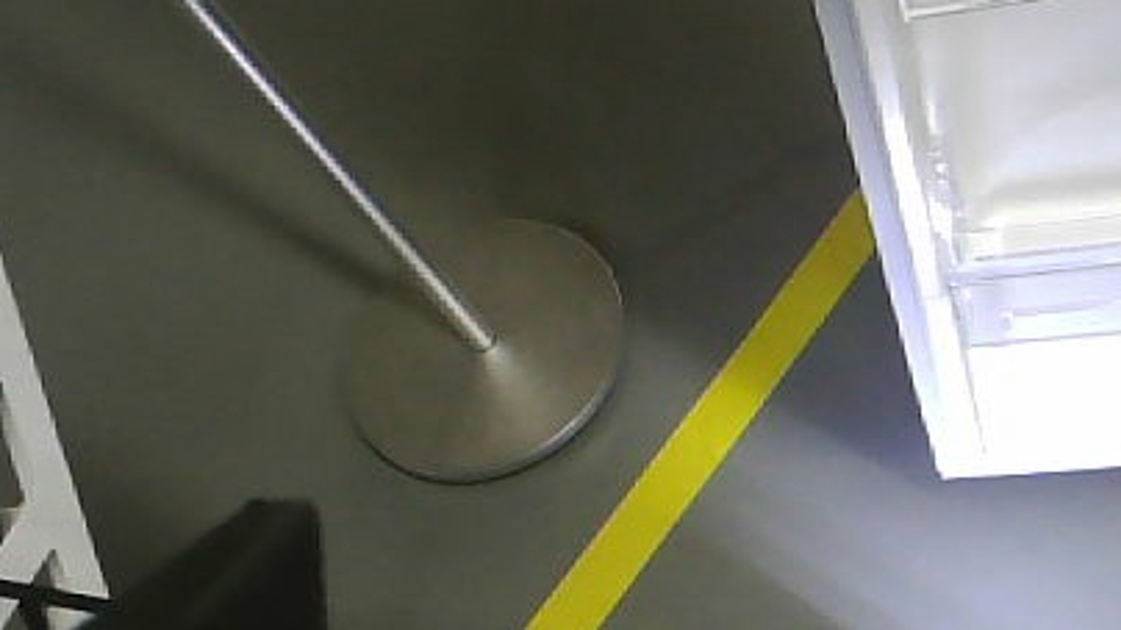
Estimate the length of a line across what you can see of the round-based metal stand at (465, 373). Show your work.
True span ≈ 27.4 cm
Opposite edges: (370, 441), (608, 273)
Span in pixels = sqrt((608 - 370)^2 + (441 - 273)^2) = 291 px
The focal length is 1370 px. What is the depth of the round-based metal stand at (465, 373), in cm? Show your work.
Depth = focal length * true span / span in pixels = 1370 * 27.4 / 291 = 129.0 cm
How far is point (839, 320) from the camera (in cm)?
126.7
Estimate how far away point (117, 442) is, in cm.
140.3
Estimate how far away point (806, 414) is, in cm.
122.6
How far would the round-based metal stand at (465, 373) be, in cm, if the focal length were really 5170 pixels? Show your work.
Depth = focal length * true span / span in pixels = 5170 * 27.4 / 291 = 486.8 cm
